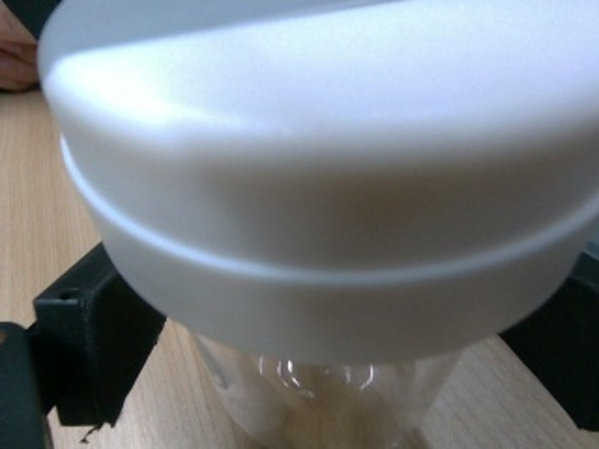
Does pixel (175,335) lie farther from the camera than pixel (242,395)?
Options: No | Yes
Yes
please estimate depth for pixel (29,270)
Options: 46.7 cm | 16.8 cm | 77.8 cm | 28.0 cm
16.8 cm
What's the camera's distance to pixel (102,339)?
Options: 12.2 cm | 6.6 cm
6.6 cm
How far is pixel (21,27) from pixel (242,395)?
Options: 24.7 cm | 51.2 cm
24.7 cm
What's the 3D distance pixel (27,75) to pixel (29,270)?
Options: 9.6 cm | 16.8 cm
16.8 cm
What's the camera's distance to pixel (27,75)?
Options: 13.0 cm | 26.5 cm
26.5 cm
Does pixel (21,27) or pixel (169,347) sit farther from the camera?
Options: pixel (169,347) | pixel (21,27)
pixel (21,27)
